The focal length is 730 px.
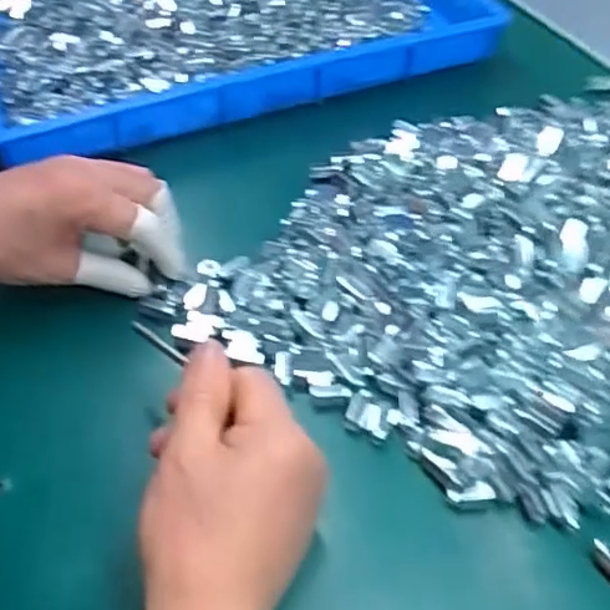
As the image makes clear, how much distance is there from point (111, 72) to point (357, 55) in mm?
192

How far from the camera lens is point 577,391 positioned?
390 millimetres

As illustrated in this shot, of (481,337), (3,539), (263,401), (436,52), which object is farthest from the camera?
(436,52)

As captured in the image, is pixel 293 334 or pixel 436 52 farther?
pixel 436 52

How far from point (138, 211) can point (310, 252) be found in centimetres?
10.8

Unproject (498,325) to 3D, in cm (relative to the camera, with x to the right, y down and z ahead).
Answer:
(10.8, 1.1, 41.7)

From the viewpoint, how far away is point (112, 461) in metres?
0.40

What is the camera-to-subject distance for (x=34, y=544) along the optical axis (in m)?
0.37

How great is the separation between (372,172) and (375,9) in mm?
225

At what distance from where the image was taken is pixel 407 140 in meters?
0.52

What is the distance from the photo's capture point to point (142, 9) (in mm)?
615

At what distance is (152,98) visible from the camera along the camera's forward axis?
1.716 feet

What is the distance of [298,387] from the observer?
0.41 m

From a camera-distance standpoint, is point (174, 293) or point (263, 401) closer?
point (263, 401)

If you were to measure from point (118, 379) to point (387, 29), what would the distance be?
0.38 m

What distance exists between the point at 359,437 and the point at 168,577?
0.14m

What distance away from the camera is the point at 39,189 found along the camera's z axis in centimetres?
40.0

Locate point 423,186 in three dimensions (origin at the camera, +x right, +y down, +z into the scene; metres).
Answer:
(0.074, -0.075, 0.458)

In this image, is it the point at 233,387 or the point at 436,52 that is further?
the point at 436,52

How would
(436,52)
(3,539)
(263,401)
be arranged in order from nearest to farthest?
(263,401) < (3,539) < (436,52)

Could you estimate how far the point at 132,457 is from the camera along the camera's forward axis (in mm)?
407

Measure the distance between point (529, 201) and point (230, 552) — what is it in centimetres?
27.3

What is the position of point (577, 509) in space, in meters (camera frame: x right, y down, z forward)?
(0.134, 0.101, 0.379)
